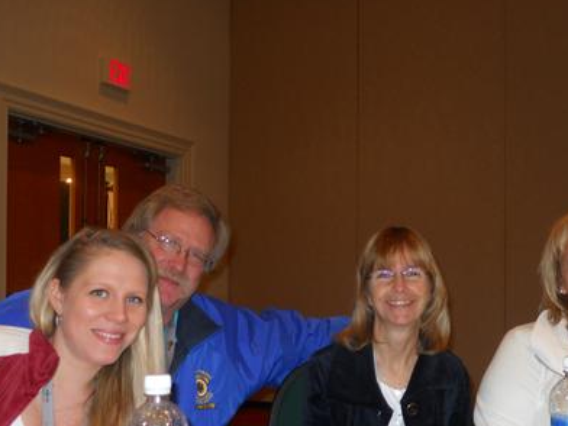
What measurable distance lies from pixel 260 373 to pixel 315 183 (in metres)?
4.38

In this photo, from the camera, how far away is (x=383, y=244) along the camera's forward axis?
7.40 feet

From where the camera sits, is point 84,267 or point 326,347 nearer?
point 84,267

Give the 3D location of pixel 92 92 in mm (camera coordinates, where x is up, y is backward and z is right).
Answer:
(912, -5415, -1455)

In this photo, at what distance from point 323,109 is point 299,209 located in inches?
37.9

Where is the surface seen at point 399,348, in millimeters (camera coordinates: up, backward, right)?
(-442, -2230, 376)

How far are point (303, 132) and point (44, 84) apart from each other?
2510 mm

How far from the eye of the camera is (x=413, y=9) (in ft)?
20.6

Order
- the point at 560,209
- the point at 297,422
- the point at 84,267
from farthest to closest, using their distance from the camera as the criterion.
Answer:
the point at 560,209, the point at 297,422, the point at 84,267

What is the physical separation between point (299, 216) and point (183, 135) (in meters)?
1.31

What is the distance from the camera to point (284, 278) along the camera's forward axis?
21.7 ft

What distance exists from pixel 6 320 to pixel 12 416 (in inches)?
20.5

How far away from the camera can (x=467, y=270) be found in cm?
590

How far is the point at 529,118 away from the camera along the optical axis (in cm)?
578

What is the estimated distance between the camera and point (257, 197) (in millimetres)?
6815

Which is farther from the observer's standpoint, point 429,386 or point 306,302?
point 306,302

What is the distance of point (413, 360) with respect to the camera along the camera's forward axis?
7.35ft

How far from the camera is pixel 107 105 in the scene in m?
5.57

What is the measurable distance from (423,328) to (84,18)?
4.08 m

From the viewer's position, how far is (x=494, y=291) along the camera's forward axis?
228 inches

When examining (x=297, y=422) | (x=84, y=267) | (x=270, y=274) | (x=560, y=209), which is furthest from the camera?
(x=270, y=274)

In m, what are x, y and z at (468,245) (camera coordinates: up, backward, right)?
(-0.28, -5.91, 1.59)
